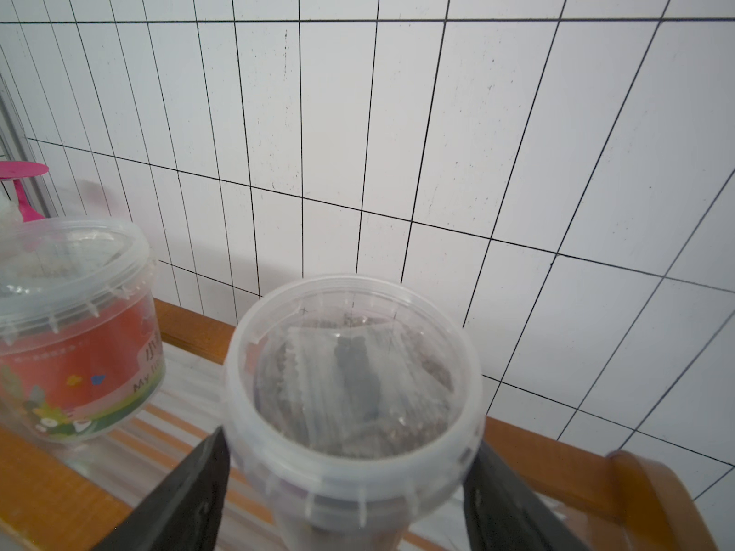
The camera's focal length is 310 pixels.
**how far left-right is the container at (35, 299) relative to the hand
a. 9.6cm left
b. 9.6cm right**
a.

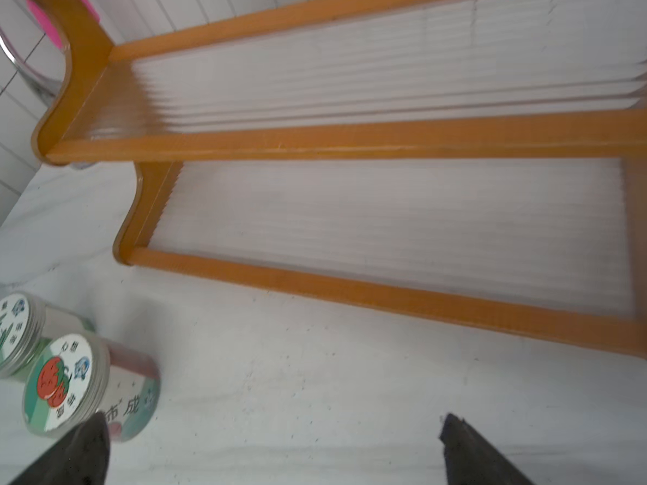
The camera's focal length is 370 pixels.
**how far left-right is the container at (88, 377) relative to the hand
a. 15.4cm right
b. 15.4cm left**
b.

